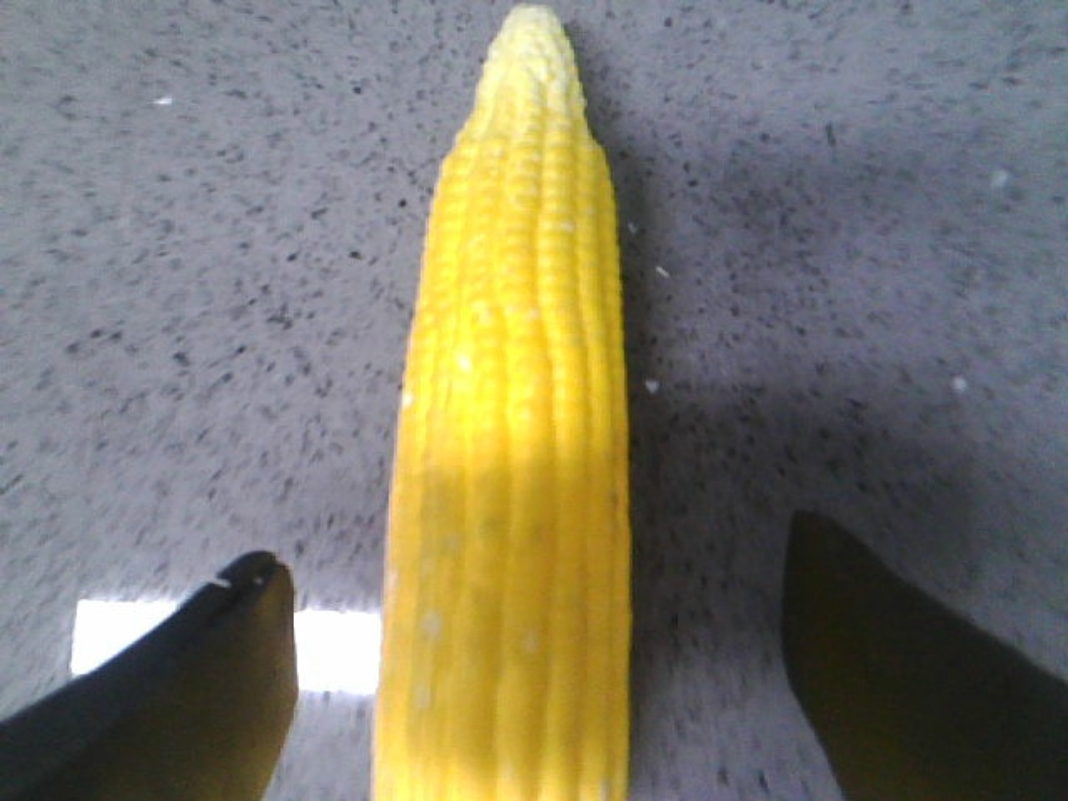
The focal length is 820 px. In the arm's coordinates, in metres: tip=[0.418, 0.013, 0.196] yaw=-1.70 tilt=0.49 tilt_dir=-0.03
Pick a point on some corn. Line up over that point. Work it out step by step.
Corn: pixel (506, 638)
Where the gripper would land: (559, 578)
Error right in the picture ≈ -0.010 m
Error up in the picture ≈ -0.010 m
Picture right, in the arm's axes = (cos(yaw), sin(yaw)) = (cos(-1.70), sin(-1.70)) = (-0.129, -0.992)
Picture up, in the arm's axes = (-sin(yaw), cos(yaw)) = (0.992, -0.129)
Move = error right × picture right + error up × picture up = -0.010 × (-0.129, -0.992) + (-0.010) × (0.992, -0.129) = (-0.009, 0.011) m
New position = tip + move = (0.418, 0.013) + (-0.009, 0.011) = (0.409, 0.024) m
Distance to move = √((-0.009)² + 0.011²) = 0.014 m
Already lined up (within 0.02 m)? 0.014 < 0.02, so yes
